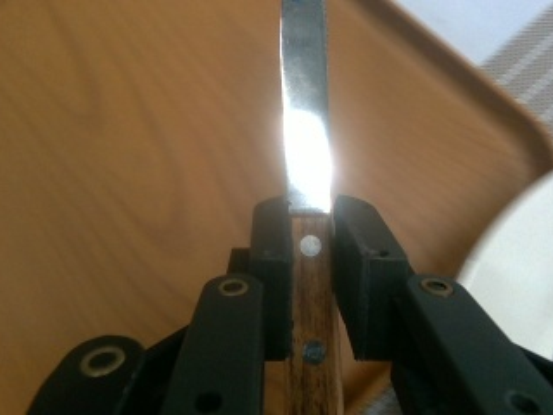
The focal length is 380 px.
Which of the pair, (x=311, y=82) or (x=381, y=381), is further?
(x=381, y=381)

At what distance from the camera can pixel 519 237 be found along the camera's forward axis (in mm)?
125

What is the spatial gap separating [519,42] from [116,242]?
0.702ft

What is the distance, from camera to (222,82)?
18.1 centimetres

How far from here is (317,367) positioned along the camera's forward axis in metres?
0.082

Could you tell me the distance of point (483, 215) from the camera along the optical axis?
158 mm

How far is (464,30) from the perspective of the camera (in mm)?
187

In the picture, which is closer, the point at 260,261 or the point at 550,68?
the point at 260,261

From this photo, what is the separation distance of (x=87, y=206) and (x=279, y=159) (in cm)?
8.8

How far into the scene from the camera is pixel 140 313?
154mm

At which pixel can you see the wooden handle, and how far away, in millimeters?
(310, 293), 86 millimeters

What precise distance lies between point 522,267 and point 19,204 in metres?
0.205

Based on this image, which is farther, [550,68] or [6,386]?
[550,68]

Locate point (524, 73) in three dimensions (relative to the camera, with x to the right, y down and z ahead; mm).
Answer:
(120, -65, 179)

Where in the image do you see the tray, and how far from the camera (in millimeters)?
(85, 130), 178 millimeters

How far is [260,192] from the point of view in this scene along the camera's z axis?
0.166m

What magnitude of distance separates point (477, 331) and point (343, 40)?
16.0 centimetres

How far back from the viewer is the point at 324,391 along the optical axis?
0.081m

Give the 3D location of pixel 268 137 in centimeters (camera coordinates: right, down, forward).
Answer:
(-0.4, -3.2, 17.2)
